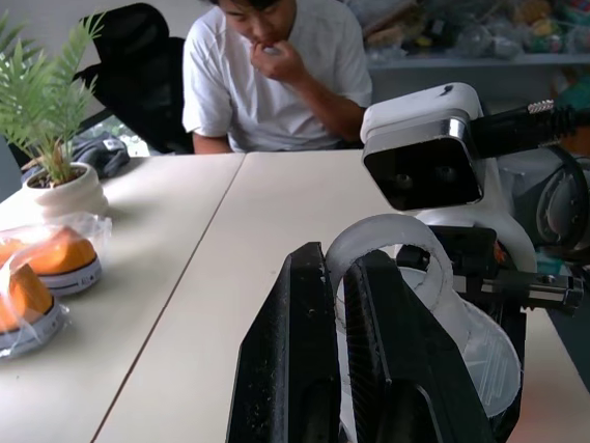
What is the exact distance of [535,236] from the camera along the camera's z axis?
242mm

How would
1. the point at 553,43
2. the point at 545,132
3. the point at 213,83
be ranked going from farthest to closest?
the point at 553,43 → the point at 213,83 → the point at 545,132

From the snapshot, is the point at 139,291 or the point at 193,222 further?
the point at 193,222

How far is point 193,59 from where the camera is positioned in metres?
0.915

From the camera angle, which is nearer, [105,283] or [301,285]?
[301,285]

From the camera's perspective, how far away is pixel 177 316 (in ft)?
1.351

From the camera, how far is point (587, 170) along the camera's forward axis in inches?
9.25

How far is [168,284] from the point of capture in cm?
45.7

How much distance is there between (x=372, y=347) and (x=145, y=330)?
0.380 m

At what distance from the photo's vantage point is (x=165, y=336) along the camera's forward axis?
0.390 meters

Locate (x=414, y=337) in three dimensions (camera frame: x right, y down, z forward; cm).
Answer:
(1.9, 1.9, 6.6)

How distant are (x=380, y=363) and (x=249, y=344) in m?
0.022

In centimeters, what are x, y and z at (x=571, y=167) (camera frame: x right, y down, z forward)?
(15.7, -3.1, 23.0)

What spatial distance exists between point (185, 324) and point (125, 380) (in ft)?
0.242

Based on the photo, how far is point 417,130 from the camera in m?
0.146

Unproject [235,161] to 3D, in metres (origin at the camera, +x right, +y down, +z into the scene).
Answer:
(-0.112, -0.114, 0.779)

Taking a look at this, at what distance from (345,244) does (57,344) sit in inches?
15.81

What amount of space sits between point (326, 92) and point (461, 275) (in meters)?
0.809

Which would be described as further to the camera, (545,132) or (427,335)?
(545,132)

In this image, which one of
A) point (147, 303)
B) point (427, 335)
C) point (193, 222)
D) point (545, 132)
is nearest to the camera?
point (427, 335)

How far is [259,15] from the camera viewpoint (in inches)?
32.20

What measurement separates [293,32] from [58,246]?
0.686 meters

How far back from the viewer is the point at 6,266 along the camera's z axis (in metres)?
0.367
